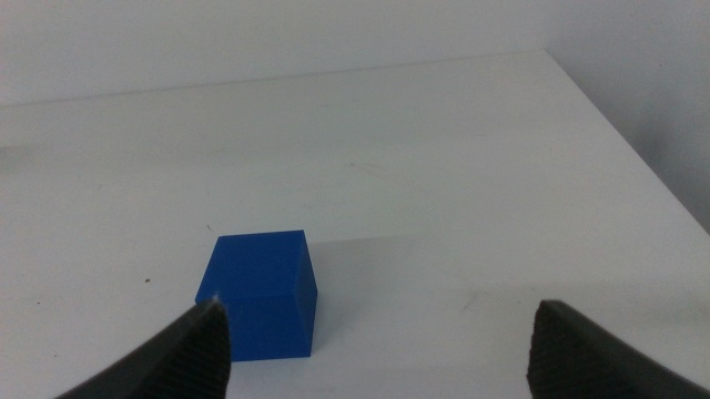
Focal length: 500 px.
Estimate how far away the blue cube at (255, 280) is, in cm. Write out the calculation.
True size ≈ 6.8 cm
Edges: (252, 234), (260, 358)
Size in the image = √((260 − 252)² + (358 − 234)²) = 124 px
Depth = focal length × true size / size in the image = 500 × 6.8 / 124 = 27.4 cm
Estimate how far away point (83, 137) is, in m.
0.563
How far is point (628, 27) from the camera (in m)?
0.598
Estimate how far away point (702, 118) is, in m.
0.528
